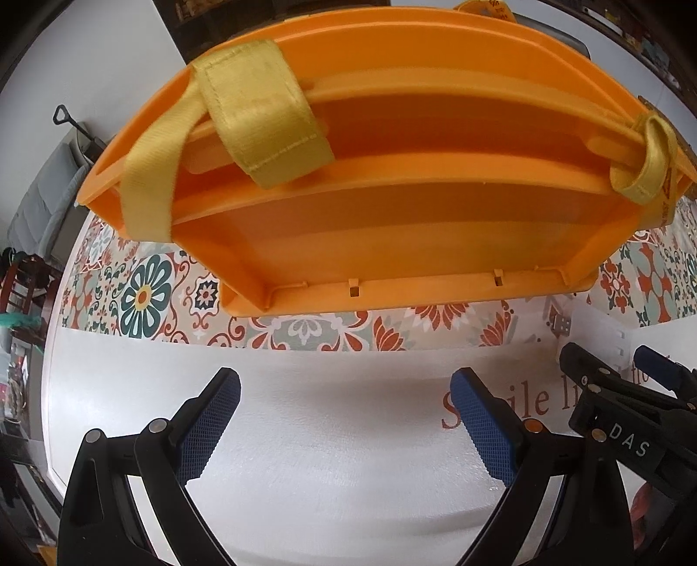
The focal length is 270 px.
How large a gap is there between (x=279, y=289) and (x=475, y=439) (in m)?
0.142

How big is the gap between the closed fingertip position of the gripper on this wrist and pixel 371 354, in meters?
0.040

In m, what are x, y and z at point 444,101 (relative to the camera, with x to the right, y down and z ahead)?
(0.022, -0.043, 0.045)

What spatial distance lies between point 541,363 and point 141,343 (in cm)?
33.4

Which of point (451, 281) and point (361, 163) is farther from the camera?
point (451, 281)

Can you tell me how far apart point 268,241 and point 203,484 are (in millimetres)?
186

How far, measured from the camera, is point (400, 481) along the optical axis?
0.133 metres

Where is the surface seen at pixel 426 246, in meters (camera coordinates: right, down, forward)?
(0.041, -0.025, 0.130)

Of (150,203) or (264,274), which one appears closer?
(150,203)

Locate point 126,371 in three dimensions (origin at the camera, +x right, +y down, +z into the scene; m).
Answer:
(-0.216, 0.074, 0.191)

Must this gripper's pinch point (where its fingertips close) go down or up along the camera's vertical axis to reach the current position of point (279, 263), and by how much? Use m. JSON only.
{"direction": "up", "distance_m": 0.053}

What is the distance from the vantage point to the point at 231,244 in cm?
12.0

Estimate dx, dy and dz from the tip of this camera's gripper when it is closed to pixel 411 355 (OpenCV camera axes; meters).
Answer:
(0.042, 0.002, 0.032)

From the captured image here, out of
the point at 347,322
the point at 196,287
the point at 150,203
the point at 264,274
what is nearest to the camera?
the point at 150,203

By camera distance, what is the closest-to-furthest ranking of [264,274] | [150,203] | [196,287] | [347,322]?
[150,203], [264,274], [347,322], [196,287]

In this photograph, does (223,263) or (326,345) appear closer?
(223,263)

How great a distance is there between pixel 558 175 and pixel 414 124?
52mm

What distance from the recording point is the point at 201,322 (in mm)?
196

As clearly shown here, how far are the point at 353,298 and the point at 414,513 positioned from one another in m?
0.147

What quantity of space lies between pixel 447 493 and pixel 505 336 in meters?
0.110

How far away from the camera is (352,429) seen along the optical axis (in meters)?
0.151

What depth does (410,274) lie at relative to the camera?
15.9 cm

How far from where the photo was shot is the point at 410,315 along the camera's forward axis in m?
0.172

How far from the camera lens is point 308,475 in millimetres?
143

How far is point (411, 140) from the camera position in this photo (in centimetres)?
6.4

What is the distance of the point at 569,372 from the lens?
0.368ft

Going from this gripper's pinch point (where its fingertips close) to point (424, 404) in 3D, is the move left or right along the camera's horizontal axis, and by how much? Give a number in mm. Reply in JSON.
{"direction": "right", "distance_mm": 49}
